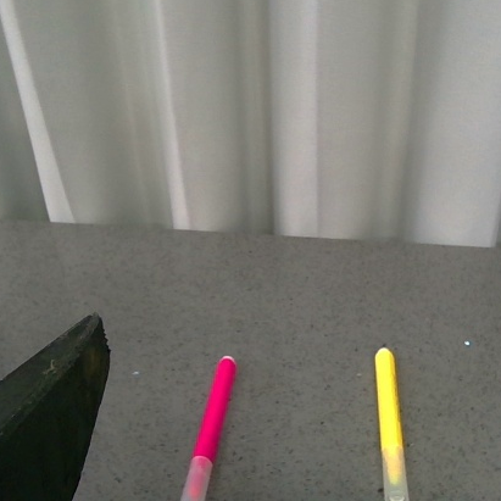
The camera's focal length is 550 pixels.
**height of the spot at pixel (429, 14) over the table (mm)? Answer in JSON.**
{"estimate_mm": 268}

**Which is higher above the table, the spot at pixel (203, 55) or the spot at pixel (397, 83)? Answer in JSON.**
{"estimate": "spot at pixel (203, 55)"}

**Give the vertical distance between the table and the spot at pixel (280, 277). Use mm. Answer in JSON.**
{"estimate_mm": 0}

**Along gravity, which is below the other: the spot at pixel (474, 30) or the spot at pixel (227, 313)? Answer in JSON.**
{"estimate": "spot at pixel (227, 313)"}

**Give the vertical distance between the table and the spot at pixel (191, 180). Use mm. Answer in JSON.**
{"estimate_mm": 77}

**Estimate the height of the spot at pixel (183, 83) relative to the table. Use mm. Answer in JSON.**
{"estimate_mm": 199}

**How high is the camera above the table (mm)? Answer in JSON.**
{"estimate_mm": 363}

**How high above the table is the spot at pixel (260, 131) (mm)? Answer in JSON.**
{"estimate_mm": 126}

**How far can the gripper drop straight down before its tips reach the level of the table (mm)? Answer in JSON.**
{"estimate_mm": 293}

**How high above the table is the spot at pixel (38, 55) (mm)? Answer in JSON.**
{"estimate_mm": 232}

